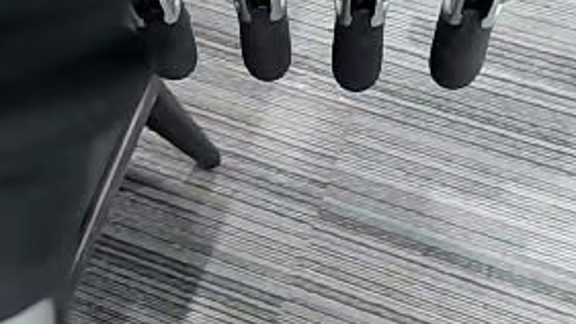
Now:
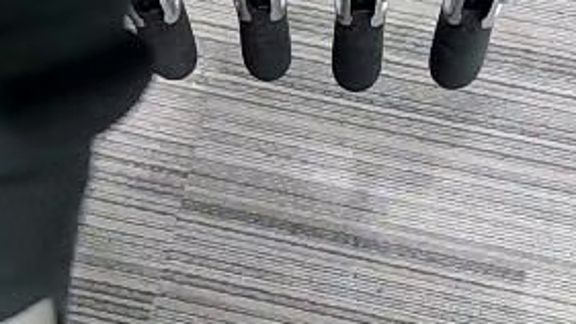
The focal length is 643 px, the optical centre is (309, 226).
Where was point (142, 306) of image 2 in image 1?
[271, 309]
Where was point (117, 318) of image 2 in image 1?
[247, 318]
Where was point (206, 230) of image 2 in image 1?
[338, 242]
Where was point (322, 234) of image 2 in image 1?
[455, 260]
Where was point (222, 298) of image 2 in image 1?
[348, 311]
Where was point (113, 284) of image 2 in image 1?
[246, 283]
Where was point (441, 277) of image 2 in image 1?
out of view
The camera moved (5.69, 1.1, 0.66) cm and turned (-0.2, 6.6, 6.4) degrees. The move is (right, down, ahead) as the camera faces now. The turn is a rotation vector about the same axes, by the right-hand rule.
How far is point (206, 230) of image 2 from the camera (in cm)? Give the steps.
Same point in image 1: (338, 242)
Lens distortion: small
Corrected for the turn = (338, 242) rotated by (0.2, -6.6, -6.4) degrees = (265, 241)
Disparity in x = 265 − 206 = 59 px
Pixels from centre = 265 − 309 = -44 px
Depth = (focal length × move right − pixels from centre × move ahead) / disparity = (643 × 5.69 − (-44) × 0.66) / 59 = (3658.67 − (-29.04)) / 59 = 3687.71 / 59 = 62.5 cm
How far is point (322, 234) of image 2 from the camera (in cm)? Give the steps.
Same point in image 1: (455, 260)
Lens distortion: small
Corrected for the turn = (455, 260) rotated by (0.2, -6.6, -6.4) degrees = (382, 245)
Disparity in x = 382 − 322 = 60 px
Pixels from centre = 382 − 309 = 73 px
Depth = (focal length × move right − pixels from centre × move ahead) / disparity = (643 × 5.69 − 73 × 0.66) / 60 = (3658.67 − 48.18) / 60 = 3610.49 / 60 = 60.2 cm
